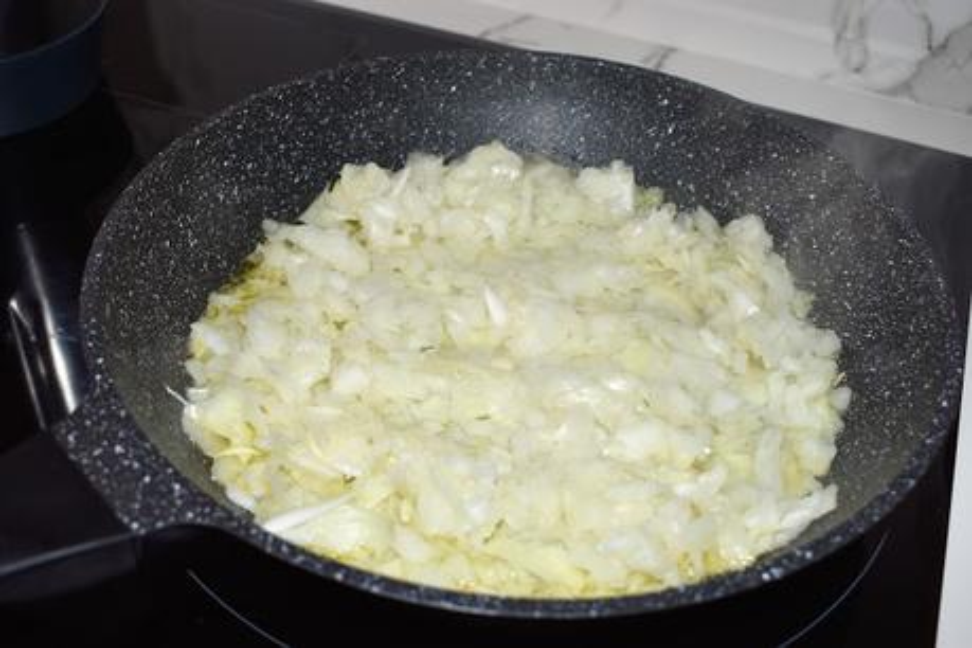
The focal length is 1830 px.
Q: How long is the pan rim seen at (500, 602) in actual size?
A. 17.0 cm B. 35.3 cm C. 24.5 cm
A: C. 24.5 cm
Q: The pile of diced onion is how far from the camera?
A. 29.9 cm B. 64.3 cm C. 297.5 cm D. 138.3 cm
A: B. 64.3 cm
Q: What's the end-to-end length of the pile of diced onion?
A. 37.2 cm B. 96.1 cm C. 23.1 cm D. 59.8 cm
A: C. 23.1 cm
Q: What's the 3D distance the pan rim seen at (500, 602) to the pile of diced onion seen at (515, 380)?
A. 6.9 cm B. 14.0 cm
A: B. 14.0 cm
